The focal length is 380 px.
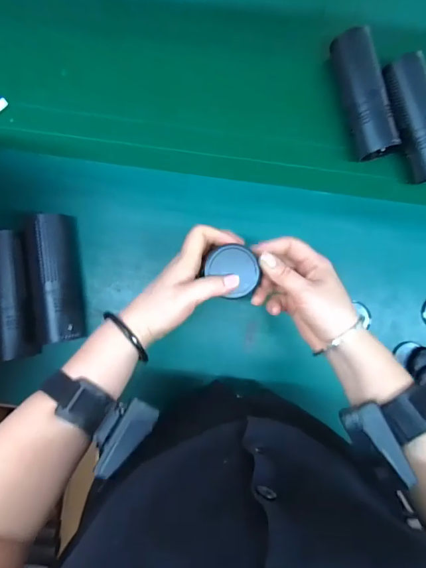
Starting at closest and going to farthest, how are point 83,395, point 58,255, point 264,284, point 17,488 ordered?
point 17,488 → point 83,395 → point 264,284 → point 58,255

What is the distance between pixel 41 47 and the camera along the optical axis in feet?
2.318

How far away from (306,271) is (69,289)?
1.009ft

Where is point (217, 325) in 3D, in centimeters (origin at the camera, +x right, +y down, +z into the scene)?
(0.6, 5.7, 52.6)

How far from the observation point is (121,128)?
694 mm

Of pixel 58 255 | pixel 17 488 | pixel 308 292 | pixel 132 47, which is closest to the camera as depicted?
pixel 17 488

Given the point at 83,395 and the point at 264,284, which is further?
the point at 264,284

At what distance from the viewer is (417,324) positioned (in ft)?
1.748

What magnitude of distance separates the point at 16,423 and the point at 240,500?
19.5 centimetres

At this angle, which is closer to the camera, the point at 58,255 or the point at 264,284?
the point at 264,284

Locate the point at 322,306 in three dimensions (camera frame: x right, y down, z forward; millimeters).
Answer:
(101, 21, 355)

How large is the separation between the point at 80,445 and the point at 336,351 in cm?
23.8

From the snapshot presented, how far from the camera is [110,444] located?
327 mm

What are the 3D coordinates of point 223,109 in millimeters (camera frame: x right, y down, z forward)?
(20, -314, 694)

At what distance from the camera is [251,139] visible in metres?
0.701

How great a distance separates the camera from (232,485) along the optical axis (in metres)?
0.222

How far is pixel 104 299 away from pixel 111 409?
0.213m

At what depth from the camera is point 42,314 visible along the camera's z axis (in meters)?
0.480

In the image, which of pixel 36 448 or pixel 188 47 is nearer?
pixel 36 448

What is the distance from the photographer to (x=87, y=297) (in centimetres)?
52.0

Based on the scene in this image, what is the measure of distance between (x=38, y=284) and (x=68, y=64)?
0.459 metres

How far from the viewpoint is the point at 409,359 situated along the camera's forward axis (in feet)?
1.705

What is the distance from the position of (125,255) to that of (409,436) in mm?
397
